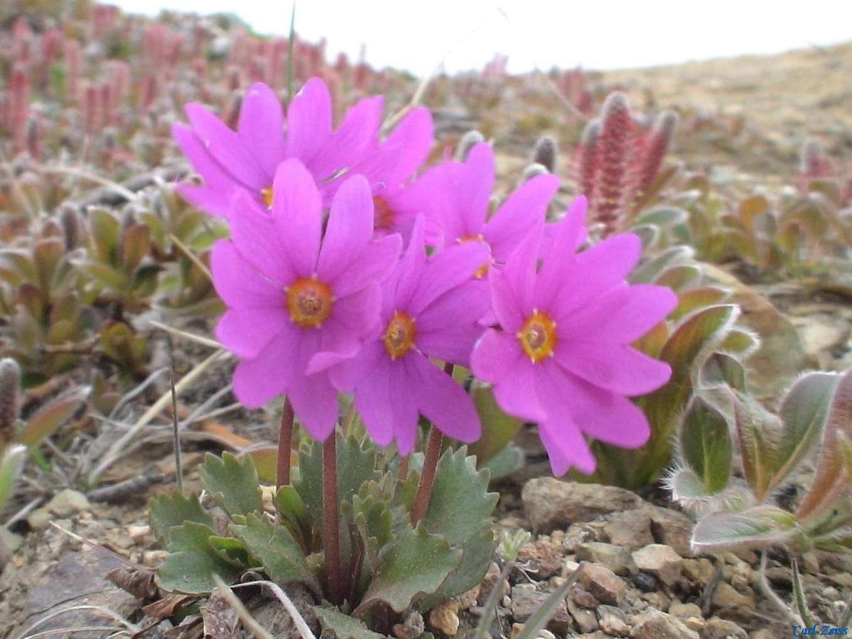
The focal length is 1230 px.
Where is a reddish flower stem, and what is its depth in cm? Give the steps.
Pixel: (330, 518)
Opposite edges: (329, 436), (335, 603)
Span in the image = sqrt((335 - 329)^2 + (603 - 436)^2) = 167 px
Real span ≈ 2.0 cm
Depth = focal length * real span / span in the image = 1230 * 2.0 / 167 = 14.7 cm
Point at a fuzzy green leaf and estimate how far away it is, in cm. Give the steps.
Pixel: (802, 420)
Opposite edges: (775, 485), (822, 372)
Span in the image = sqrt((822 - 775)^2 + (485 - 372)^2) = 122 px
Real span ≈ 1.7 cm
Depth = focal length * real span / span in the image = 1230 * 1.7 / 122 = 17.1 cm
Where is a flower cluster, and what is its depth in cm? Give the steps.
Pixel: (412, 283)
Opposite edges: (174, 133), (648, 392)
Span in the image = sqrt((648 - 174)^2 + (392 - 133)^2) = 540 px
Real span ≈ 5.9 cm
Depth = focal length * real span / span in the image = 1230 * 5.9 / 540 = 13.4 cm
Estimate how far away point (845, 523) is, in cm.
16.8
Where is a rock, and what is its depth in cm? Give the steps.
Pixel: (571, 502)
Opposite edges: (524, 504), (641, 499)
Span in the image = sqrt((641 - 524)^2 + (504 - 499)^2) = 117 px
Real span ≈ 1.8 cm
Depth = focal length * real span / span in the image = 1230 * 1.8 / 117 = 18.9 cm
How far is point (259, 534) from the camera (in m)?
0.15
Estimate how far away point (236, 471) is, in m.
0.16
